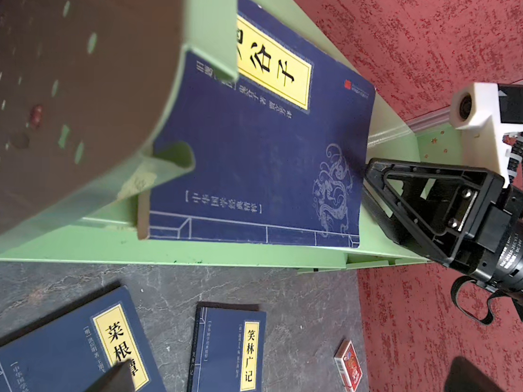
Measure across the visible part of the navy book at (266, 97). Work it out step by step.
True span ≈ 12.7 cm
Endpoints: (251, 242), (275, 19)
Span in pixels = sqrt((275 - 251)^2 + (242 - 19)^2) = 224 px
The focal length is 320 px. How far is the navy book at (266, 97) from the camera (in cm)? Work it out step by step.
Depth = focal length * true span / span in pixels = 320 * 12.7 / 224 = 18.1 cm
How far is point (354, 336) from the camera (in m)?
0.796
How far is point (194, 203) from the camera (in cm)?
14.0
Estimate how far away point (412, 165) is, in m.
0.225
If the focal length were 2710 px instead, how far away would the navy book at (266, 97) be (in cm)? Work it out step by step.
Depth = focal length * true span / span in pixels = 2710 * 12.7 / 224 = 153.6 cm
